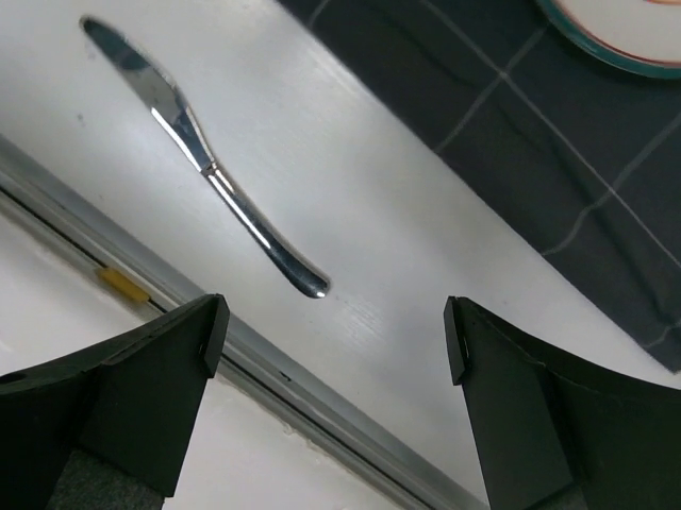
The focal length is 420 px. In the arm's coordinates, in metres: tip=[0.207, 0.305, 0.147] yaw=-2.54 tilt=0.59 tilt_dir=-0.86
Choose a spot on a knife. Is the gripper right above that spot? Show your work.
Knife: pixel (154, 87)
Spot straight below the gripper: (357, 224)
Gap right in the image ~ -0.125 m
Gap up in the image ~ 0.086 m
Image right, in the arm's axes = (cos(yaw), sin(yaw)) = (cos(-2.54), sin(-2.54)) = (-0.824, -0.566)
Image up, in the arm's axes = (-sin(yaw), cos(yaw)) = (0.566, -0.824)
Move = gap right * image right + gap up * image up = -0.125 * (-0.824, -0.566) + 0.086 * (0.566, -0.824) = (0.152, 0.000) m
Goal = tip + move = (0.207, 0.305) + (0.152, 0.000) = (0.359, 0.305) m
Distance to move = sqrt(0.152**2 + 0.000**2) = 0.152 m
Lined up (within 0.02 m)? 0.152 >= 0.02, so no
